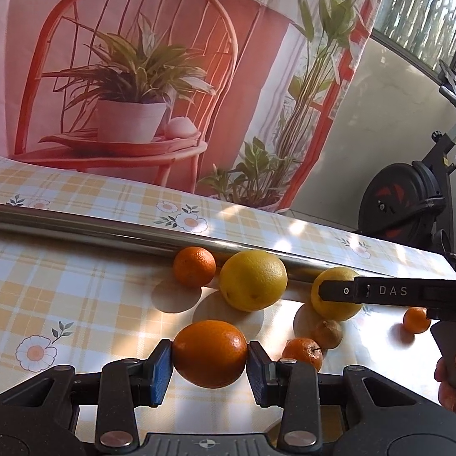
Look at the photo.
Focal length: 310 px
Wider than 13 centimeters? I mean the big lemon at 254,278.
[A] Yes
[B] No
B
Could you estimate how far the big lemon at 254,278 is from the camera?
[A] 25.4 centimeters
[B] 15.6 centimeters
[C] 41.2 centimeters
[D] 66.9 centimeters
A
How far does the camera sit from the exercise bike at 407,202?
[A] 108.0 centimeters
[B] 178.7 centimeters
A
